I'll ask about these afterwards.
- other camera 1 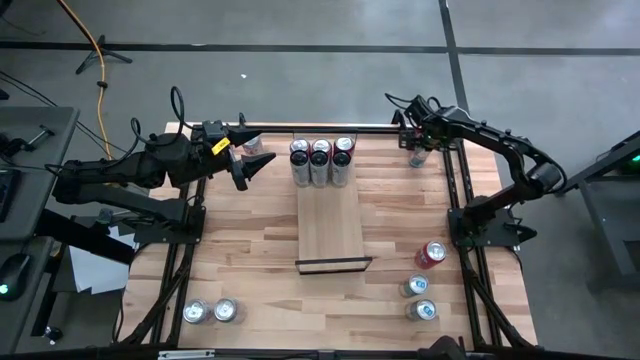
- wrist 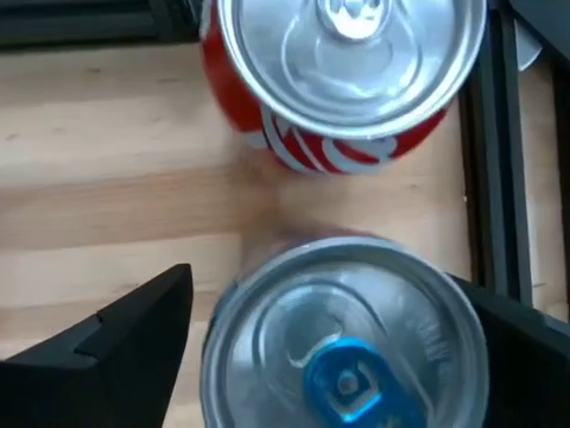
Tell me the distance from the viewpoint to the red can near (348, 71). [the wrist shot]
Its depth is about 7 cm.

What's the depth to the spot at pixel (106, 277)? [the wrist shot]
I'd say 19 cm.

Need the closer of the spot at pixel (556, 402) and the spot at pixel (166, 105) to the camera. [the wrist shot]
I'd say the spot at pixel (556, 402).

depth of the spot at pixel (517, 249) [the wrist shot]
Approximately 20 cm.

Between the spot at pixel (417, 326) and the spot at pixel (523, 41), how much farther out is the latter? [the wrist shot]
11 cm farther.

